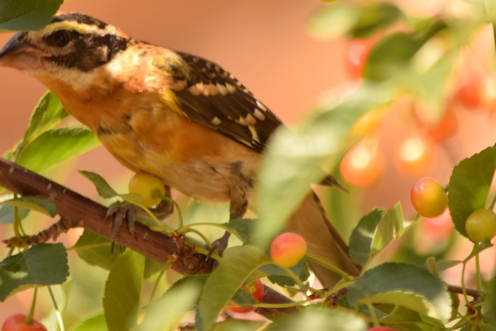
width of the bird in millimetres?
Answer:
63 millimetres
